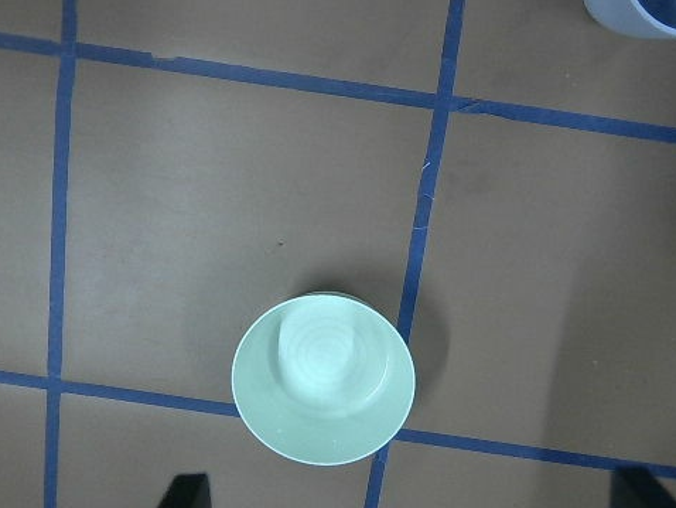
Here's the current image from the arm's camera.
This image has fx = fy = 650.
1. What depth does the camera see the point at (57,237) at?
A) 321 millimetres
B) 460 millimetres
B
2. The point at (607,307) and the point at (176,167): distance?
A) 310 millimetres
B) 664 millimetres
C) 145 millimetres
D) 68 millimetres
A
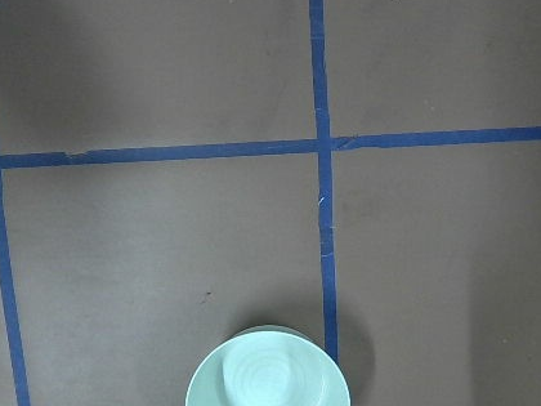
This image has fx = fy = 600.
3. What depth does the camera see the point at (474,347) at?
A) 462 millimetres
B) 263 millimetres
A
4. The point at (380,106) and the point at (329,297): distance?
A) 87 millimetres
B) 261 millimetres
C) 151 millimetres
C
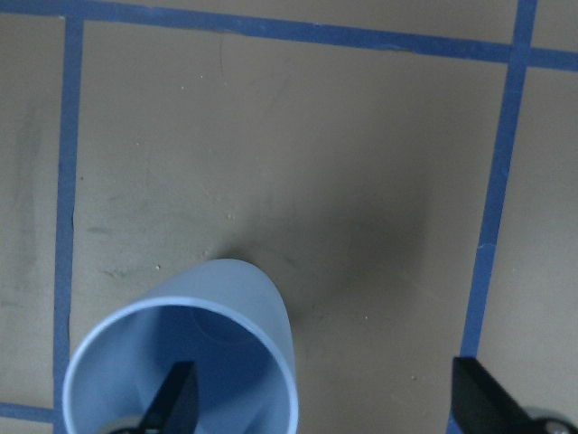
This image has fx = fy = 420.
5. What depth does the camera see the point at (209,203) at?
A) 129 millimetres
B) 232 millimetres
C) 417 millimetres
B
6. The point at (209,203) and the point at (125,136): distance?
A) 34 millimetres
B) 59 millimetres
B
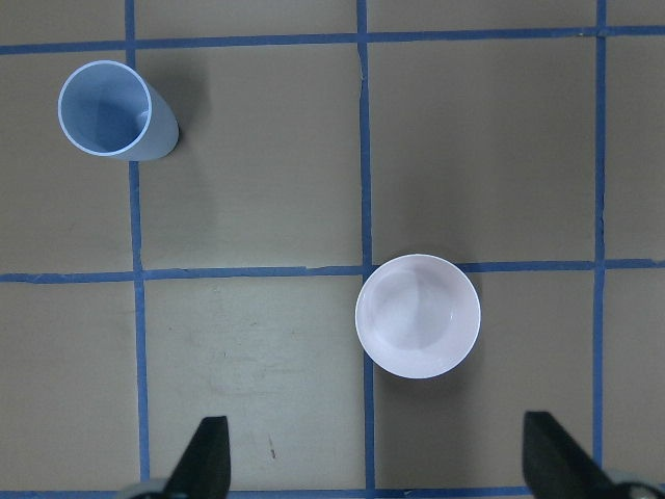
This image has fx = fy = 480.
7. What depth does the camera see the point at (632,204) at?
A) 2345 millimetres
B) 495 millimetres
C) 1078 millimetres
B
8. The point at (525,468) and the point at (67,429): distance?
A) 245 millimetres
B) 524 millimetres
B
